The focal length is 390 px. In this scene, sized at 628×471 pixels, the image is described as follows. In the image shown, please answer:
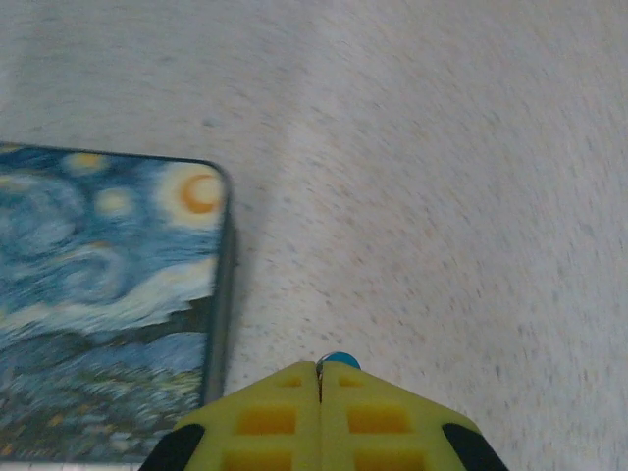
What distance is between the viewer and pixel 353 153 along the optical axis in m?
0.28

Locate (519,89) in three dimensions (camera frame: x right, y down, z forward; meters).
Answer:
(0.168, -0.123, 0.313)

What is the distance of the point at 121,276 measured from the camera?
160mm

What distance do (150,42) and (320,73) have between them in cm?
13.2

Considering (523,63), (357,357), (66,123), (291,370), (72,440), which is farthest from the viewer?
(523,63)

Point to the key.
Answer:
(339, 360)

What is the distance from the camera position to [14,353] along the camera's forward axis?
147 mm

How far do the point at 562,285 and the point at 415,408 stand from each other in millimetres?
246

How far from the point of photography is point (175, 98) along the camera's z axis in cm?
27.7

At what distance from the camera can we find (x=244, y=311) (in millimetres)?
234

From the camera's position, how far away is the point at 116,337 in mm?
153

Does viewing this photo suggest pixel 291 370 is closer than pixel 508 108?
Yes

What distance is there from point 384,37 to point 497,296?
224 mm

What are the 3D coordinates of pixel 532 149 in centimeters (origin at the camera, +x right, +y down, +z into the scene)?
(16.8, -6.9, 29.5)

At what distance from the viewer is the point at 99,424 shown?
14.3 centimetres

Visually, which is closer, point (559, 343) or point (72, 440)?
point (72, 440)

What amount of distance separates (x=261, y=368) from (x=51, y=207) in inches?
5.35

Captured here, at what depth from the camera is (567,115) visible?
12.18 inches
